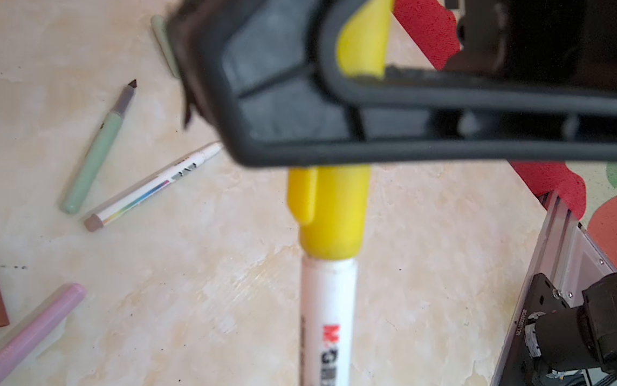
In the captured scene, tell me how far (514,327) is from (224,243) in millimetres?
363

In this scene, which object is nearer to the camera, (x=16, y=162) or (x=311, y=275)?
(x=311, y=275)

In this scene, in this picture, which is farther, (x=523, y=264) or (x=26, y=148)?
(x=523, y=264)

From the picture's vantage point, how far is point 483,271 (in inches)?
17.32

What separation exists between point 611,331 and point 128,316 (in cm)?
42.1

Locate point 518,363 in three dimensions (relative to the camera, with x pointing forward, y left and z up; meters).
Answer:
(0.382, -0.234, -0.178)

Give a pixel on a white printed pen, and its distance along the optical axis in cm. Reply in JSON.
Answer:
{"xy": [324, 361], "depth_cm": 6.6}

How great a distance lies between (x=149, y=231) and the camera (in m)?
0.269

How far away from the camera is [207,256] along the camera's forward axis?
0.924 feet

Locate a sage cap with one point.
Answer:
[165,41]

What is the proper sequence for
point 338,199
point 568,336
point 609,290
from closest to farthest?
1. point 338,199
2. point 609,290
3. point 568,336

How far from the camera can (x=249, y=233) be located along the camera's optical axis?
0.308 metres

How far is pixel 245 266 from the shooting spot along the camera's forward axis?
0.292 metres

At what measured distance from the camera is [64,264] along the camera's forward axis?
0.234 meters

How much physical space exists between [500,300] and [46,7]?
1.744ft

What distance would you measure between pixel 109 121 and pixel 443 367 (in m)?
0.357

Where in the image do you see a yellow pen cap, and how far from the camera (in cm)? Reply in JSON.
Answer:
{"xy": [332, 215], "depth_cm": 6.2}

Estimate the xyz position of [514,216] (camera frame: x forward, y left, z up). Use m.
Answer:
(0.530, -0.306, -0.034)

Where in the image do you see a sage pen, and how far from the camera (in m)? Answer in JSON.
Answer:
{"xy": [95, 160], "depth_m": 0.266}

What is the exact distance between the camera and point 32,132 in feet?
0.863

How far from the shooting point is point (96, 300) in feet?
0.766

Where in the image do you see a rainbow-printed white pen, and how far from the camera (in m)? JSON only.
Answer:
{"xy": [150, 187], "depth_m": 0.276}
